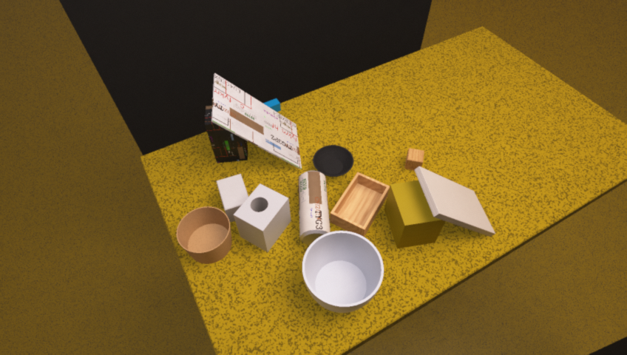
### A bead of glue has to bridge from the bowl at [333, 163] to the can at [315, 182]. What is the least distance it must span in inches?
0.4

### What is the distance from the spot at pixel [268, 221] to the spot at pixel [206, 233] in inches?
5.4

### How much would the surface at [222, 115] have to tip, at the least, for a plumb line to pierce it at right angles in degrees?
46

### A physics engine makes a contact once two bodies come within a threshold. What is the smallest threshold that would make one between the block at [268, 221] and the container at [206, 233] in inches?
0.4

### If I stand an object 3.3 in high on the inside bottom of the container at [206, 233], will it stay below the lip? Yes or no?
No.

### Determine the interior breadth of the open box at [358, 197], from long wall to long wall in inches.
2.3

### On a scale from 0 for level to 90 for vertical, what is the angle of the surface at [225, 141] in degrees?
90

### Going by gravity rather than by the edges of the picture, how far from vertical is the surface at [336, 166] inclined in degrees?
90

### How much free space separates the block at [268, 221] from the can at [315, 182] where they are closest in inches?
0.6

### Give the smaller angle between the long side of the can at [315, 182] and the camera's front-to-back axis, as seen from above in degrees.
2

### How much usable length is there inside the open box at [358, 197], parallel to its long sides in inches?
3.9

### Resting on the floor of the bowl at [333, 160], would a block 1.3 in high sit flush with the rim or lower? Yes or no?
No.

